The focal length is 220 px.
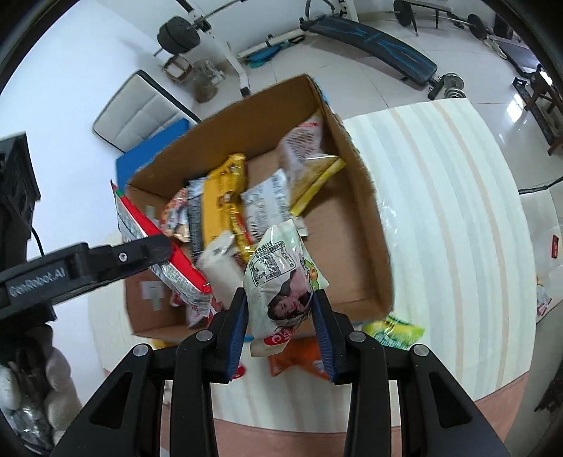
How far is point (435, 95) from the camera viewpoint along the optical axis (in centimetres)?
78.3

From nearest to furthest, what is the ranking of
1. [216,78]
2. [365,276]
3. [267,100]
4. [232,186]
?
1. [267,100]
2. [365,276]
3. [232,186]
4. [216,78]

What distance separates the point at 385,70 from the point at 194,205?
1.42 m

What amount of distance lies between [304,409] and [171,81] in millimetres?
1961

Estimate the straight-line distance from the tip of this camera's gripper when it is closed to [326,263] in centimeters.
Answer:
13.8

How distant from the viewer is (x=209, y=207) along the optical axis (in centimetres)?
28.8

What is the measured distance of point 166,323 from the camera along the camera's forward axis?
0.29m

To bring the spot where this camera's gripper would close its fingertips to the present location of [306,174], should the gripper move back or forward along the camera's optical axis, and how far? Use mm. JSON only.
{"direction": "forward", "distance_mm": 95}

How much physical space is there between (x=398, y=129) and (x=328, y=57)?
1402 millimetres

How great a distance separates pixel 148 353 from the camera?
6.2 centimetres

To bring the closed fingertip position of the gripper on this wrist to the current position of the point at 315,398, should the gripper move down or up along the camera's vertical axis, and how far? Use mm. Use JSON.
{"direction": "down", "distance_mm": 189}

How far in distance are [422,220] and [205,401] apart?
0.28 meters

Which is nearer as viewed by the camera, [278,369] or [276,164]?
[278,369]

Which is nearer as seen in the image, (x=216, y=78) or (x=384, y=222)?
(x=384, y=222)

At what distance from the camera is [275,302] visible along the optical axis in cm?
11.0

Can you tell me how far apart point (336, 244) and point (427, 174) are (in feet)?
0.52

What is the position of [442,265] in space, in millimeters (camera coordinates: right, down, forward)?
(199, 34, 211)

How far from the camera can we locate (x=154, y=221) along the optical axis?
319 millimetres

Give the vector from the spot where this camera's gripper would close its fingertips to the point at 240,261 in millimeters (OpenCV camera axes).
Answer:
(-50, -8, 135)

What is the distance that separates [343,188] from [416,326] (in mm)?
193

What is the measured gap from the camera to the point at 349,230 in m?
0.25

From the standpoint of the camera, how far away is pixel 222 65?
143.1 cm

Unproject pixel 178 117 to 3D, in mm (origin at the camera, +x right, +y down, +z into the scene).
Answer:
(-434, -514, 747)

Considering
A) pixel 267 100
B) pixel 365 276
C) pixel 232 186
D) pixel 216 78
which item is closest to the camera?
pixel 267 100

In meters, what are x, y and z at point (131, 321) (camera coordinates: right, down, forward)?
(-0.206, 0.116, 0.231)

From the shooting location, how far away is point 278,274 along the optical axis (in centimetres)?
11.2
